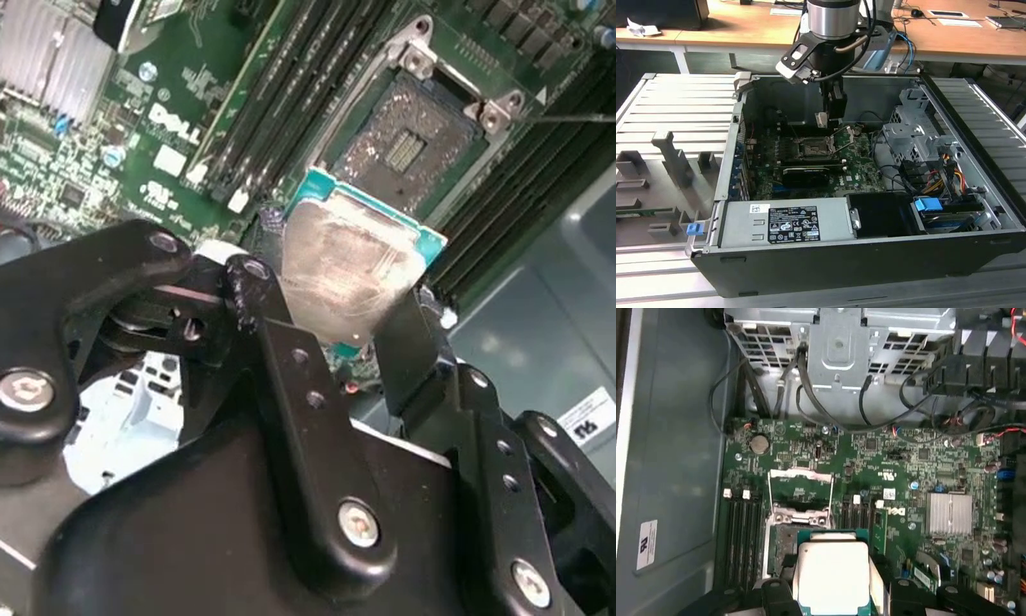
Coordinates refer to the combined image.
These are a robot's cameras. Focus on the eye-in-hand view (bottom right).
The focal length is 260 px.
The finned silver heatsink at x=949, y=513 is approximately 5 centimeters in width.
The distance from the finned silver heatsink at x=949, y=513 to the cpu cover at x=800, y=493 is 16 centimeters.
